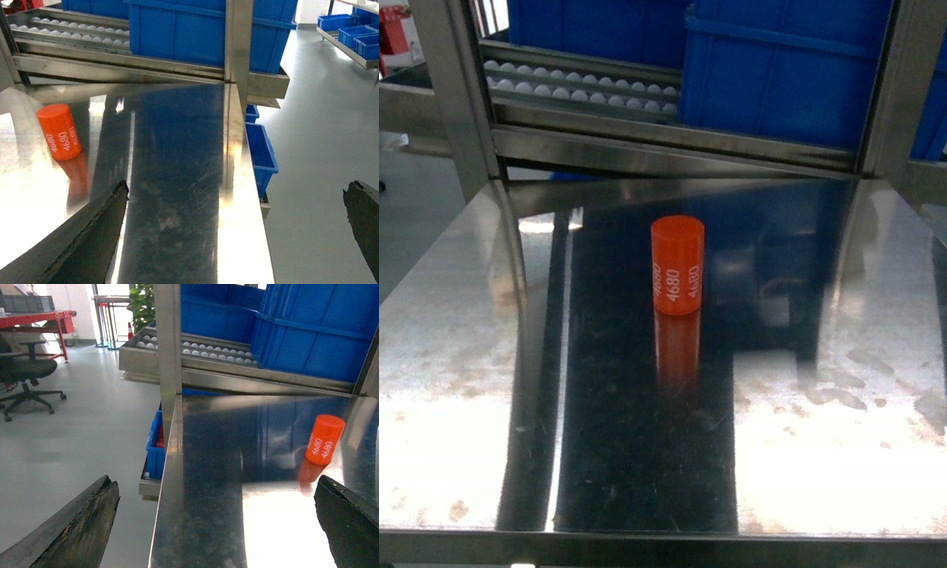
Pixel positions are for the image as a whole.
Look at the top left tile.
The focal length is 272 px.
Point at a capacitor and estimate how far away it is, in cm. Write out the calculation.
Pixel: (60, 131)
Edges: (50, 104), (69, 160)
Span in pixels = √((69 - 50)² + (160 - 104)²) = 59 px
Real span ≈ 9.6 cm
Depth = focal length × real span / span in pixels = 272 × 9.6 / 59 = 44.3 cm
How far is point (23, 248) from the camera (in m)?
0.309
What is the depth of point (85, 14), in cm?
115.7
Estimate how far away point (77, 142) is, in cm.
46.0
